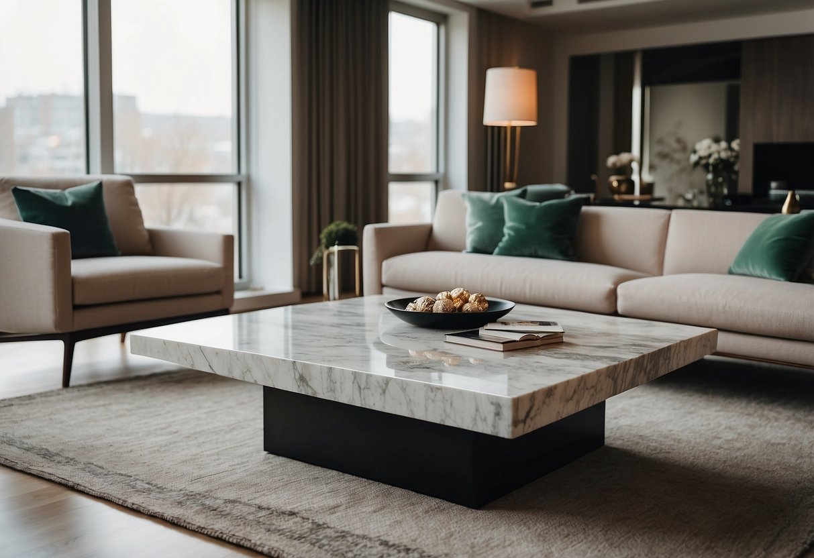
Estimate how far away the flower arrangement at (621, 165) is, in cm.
720.9
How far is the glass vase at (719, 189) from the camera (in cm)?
723.8
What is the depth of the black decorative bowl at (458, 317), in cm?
250.4
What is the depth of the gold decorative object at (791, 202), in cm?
392.6
